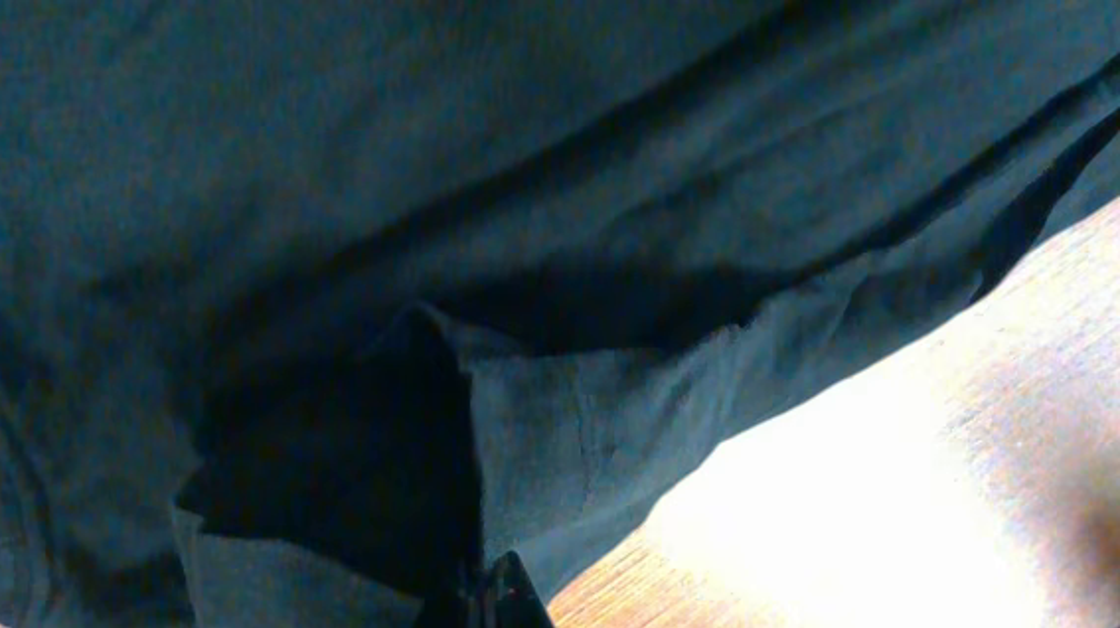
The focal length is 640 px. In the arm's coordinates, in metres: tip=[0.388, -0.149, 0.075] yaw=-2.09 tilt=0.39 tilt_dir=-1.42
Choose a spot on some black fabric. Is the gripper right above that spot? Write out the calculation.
Black fabric: at (350, 277)
Where the gripper would land: (398, 429)
Gap right in the image ≈ -0.010 m
Gap up in the image ≈ 0.038 m
Image right, in the arm's axes = (cos(yaw), sin(yaw)) = (cos(-2.09), sin(-2.09)) = (-0.496, -0.868)
Image up, in the arm's axes = (-sin(yaw), cos(yaw)) = (0.868, -0.496)
Move = gap right × image right + gap up × image up = -0.010 × (-0.496, -0.868) + 0.038 × (0.868, -0.496) = (0.038, -0.010) m
New position = tip + move = (0.388, -0.149) + (0.038, -0.010) = (0.426, -0.159) m
Distance to move = √(0.038² + (-0.010)²) = 0.039 m
Lined up (within 0.02 m)? 0.039 ≥ 0.02, so no
